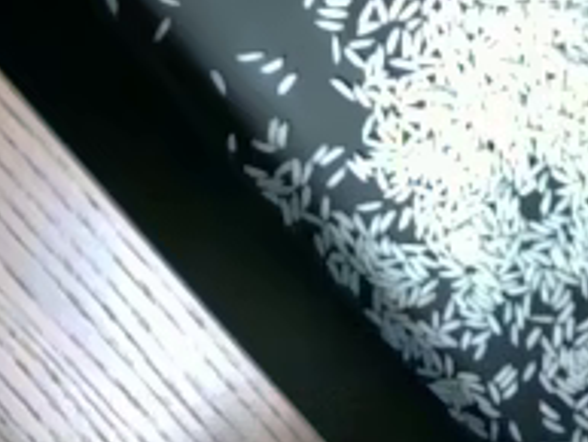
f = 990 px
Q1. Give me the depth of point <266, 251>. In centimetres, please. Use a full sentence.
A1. Point <266, 251> sits 24.4cm from the camera.

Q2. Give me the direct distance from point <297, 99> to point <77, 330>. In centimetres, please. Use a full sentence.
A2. distance from point <297, 99> to point <77, 330> is roughly 8.7cm

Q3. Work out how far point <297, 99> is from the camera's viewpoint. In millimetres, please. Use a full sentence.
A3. Point <297, 99> has a depth from the camera of 236mm.

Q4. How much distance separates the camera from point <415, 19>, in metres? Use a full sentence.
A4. Looking through the camera, point <415, 19> is about 0.223m away.

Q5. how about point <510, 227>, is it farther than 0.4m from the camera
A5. no

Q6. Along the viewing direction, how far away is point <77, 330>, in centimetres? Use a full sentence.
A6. Point <77, 330> lies at roughly 27.0cm from the camera.

